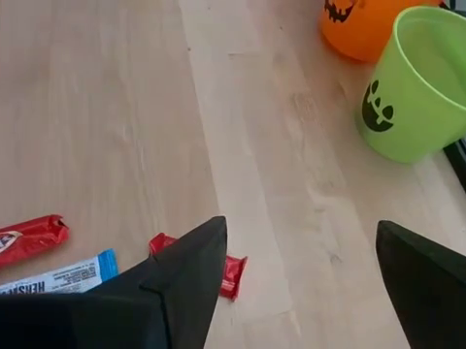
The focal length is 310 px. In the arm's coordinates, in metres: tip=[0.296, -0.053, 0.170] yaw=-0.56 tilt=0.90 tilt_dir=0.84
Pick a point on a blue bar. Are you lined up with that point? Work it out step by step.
Blue bar: pixel (54, 276)
Where the gripper would land if lowered vertically: (243, 303)
Offset right in the picture ≈ -0.142 m
Offset up in the picture ≈ 0.011 m
Picture right, in the arm's axes = (cos(yaw), sin(yaw)) = (cos(-0.56), sin(-0.56)) = (0.847, -0.531)
Picture up, in the arm's axes = (-sin(yaw), cos(yaw)) = (0.531, 0.847)
Move = offset right × picture right + offset up × picture up = -0.142 × (0.847, -0.531) + 0.011 × (0.531, 0.847) = (-0.114, 0.085) m
Goal = tip + move = (0.296, -0.053) + (-0.114, 0.085) = (0.182, 0.032) m
Distance to move = √((-0.114)² + 0.085²) = 0.142 m
Lined up (within 0.02 m)? 0.142 ≥ 0.02, so no
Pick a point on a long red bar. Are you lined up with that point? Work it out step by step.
Long red bar: pixel (11, 240)
Where the gripper would land if lowered vertically: (243, 303)
Offset right in the picture ≈ -0.173 m
Offset up in the picture ≈ 0.032 m
Picture right, in the arm's axes = (cos(yaw), sin(yaw)) = (cos(-0.56), sin(-0.56)) = (0.847, -0.531)
Picture up, in the arm's axes = (-sin(yaw), cos(yaw)) = (0.531, 0.847)
Move = offset right × picture right + offset up × picture up = -0.173 × (0.847, -0.531) + 0.032 × (0.531, 0.847) = (-0.130, 0.119) m
Goal = tip + move = (0.296, -0.053) + (-0.130, 0.119) = (0.166, 0.066) m
Distance to move = √((-0.130)² + 0.119²) = 0.176 m
Lined up (within 0.02 m)? 0.176 ≥ 0.02, so no
